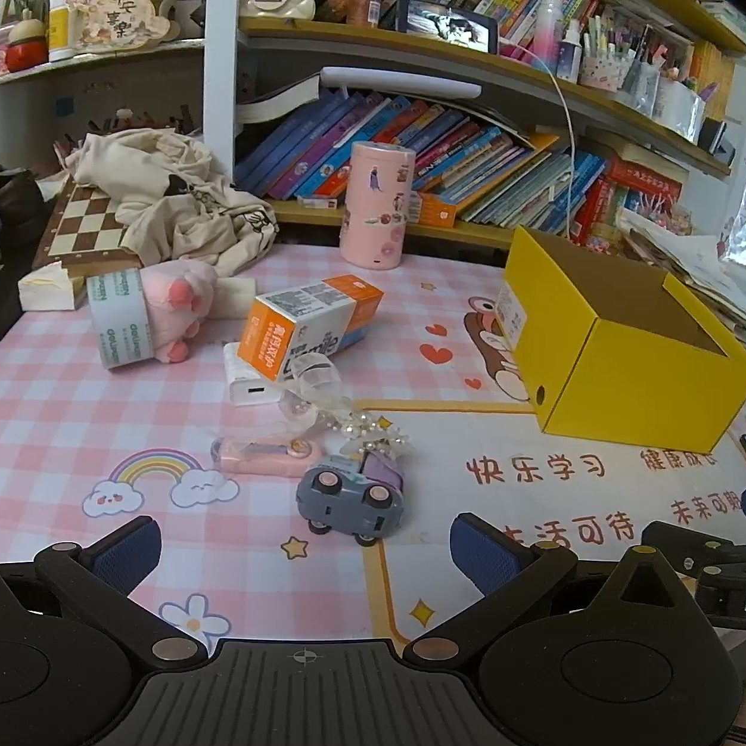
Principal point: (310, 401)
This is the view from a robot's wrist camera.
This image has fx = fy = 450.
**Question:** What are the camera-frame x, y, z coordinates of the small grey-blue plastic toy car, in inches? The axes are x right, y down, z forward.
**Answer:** (1.0, 1.8, 9.6)

